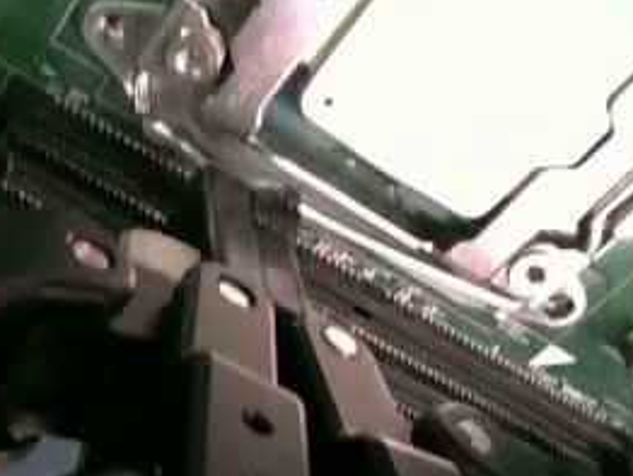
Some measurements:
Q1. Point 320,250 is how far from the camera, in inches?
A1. 6.8 inches

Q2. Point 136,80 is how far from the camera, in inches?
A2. 5.9 inches

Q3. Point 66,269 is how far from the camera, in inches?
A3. 4.2 inches

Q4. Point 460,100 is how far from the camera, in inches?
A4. 5.9 inches

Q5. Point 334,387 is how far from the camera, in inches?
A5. 4.5 inches

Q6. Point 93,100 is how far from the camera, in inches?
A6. 6.1 inches

